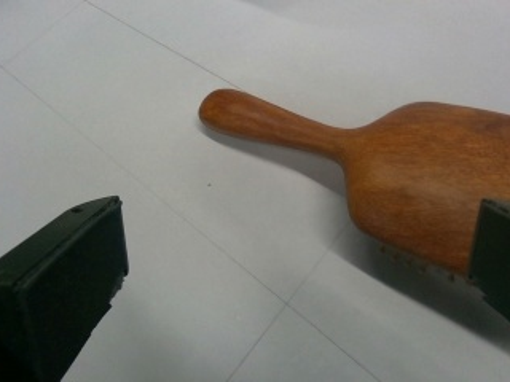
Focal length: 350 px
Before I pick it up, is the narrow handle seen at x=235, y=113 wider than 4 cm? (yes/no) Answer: no
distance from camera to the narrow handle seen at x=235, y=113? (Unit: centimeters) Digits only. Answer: 20.7
